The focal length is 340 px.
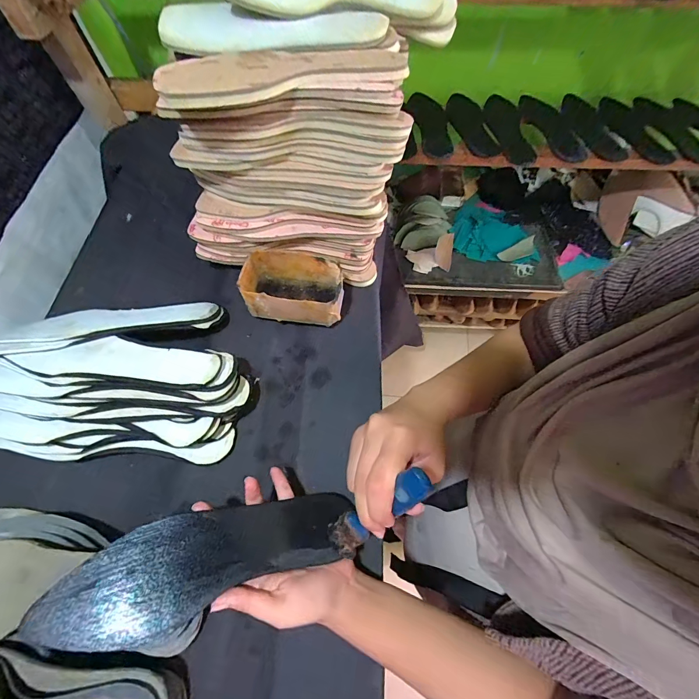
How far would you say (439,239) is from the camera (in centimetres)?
86.9

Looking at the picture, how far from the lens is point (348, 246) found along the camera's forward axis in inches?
18.39

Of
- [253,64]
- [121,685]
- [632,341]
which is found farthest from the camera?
[253,64]

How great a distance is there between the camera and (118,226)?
630 millimetres

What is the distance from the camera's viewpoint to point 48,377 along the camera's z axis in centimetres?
36.6

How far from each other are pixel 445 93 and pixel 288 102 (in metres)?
0.97

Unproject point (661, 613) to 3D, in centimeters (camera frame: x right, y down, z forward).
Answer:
(15.6, 13.1, 17.2)

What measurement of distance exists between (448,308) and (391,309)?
18.4cm

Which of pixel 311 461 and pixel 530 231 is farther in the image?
pixel 530 231

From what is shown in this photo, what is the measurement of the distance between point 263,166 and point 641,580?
0.46 m

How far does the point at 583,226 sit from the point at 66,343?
1.08 meters

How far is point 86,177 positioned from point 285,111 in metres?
0.67

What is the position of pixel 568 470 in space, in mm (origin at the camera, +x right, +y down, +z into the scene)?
(147, 81, 230)

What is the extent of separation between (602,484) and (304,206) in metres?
0.40

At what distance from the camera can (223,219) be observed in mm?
440

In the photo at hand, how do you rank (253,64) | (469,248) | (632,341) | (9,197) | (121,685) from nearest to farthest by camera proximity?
(632,341) → (121,685) → (253,64) → (9,197) → (469,248)

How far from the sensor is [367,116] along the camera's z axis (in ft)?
1.17

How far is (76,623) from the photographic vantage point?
24.3 centimetres

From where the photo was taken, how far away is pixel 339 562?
12.21 inches

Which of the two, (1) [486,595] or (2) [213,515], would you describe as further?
(1) [486,595]

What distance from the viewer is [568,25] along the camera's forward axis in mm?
759

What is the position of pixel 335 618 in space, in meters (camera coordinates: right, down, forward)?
(-0.011, 0.220, 0.282)

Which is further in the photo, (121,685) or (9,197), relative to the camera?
(9,197)
